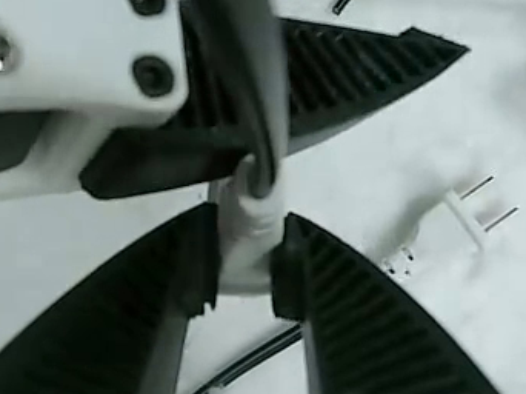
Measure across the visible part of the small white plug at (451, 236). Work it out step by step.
Actual size ≈ 1.9 cm
Edges: (427, 212), (469, 255)
Size in the image = √((469 − 427)² + (255 − 212)²) = 60 px
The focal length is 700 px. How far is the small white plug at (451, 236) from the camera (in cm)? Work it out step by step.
Depth = focal length × actual size / size in the image = 700 × 1.9 / 60 = 22.2 cm
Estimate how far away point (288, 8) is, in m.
0.27
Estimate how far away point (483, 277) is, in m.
0.23
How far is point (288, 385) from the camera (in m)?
0.23
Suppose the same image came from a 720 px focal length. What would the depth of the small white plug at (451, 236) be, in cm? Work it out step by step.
Depth = focal length × actual size / size in the image = 720 × 1.9 / 60 = 22.8 cm
